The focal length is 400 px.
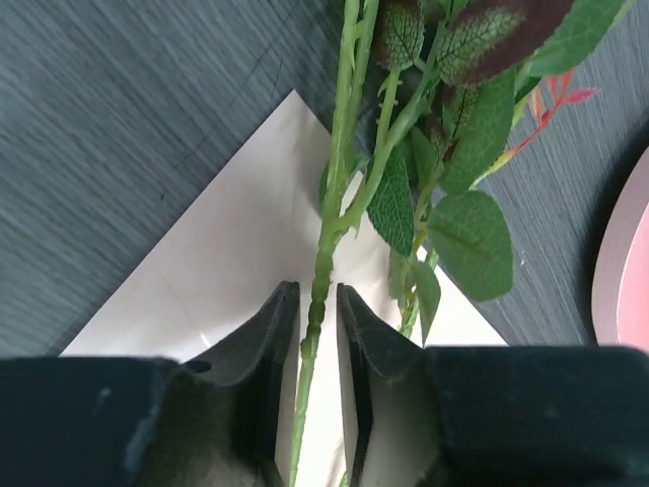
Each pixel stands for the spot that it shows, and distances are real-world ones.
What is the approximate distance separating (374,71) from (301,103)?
0.032 meters

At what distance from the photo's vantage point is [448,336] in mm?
206

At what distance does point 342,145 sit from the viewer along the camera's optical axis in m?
0.128

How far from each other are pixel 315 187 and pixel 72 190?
0.251ft

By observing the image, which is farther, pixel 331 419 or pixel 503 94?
pixel 331 419

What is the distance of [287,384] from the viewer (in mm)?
89

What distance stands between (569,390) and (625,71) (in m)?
0.256

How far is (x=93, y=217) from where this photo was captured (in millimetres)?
115

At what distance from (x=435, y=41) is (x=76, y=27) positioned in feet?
0.340

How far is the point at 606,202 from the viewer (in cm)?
24.2

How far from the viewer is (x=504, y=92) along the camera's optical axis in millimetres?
124

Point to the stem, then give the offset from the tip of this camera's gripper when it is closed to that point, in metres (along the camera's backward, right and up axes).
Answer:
[316,294], offset (0.006, 0.000, 0.001)

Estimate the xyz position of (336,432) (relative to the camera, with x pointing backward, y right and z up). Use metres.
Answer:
(-0.188, 0.005, -0.089)

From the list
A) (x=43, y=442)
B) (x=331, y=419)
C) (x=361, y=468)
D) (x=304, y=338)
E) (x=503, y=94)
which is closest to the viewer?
(x=43, y=442)

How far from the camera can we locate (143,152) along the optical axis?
117mm

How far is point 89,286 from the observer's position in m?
0.120

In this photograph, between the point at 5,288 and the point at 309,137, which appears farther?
the point at 309,137

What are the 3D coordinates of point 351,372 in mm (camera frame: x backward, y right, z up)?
(-69, 4, -22)
